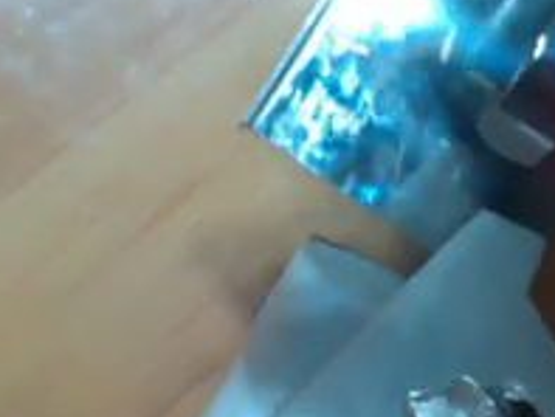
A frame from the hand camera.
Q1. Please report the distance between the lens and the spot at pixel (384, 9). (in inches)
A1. 15.0 inches

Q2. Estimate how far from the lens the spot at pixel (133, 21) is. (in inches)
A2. 15.1 inches

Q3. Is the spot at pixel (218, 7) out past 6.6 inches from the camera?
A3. Yes

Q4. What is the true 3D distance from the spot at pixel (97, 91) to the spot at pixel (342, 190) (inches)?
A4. 3.2 inches

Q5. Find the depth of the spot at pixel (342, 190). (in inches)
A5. 15.5 inches

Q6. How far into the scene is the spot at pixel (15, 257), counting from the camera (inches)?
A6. 15.6 inches

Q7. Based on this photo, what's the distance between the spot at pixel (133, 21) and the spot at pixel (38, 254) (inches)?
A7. 3.1 inches

